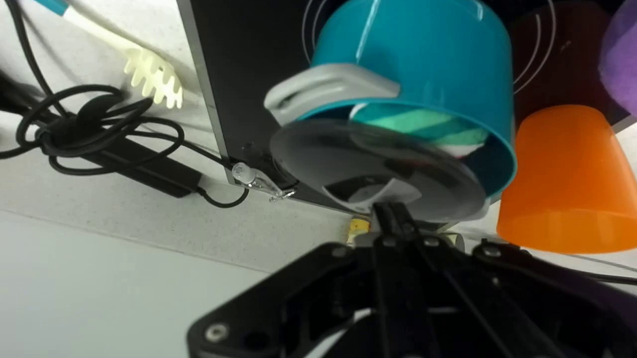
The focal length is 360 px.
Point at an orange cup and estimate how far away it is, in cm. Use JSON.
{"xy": [567, 183], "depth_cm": 19.8}
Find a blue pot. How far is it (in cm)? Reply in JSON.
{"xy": [423, 55], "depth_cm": 14.6}
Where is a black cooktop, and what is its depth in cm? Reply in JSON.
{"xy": [243, 64], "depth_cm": 26.4}
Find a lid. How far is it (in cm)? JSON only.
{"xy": [343, 153], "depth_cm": 15.8}
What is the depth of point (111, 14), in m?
0.251
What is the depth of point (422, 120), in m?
0.142
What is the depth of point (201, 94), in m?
0.318
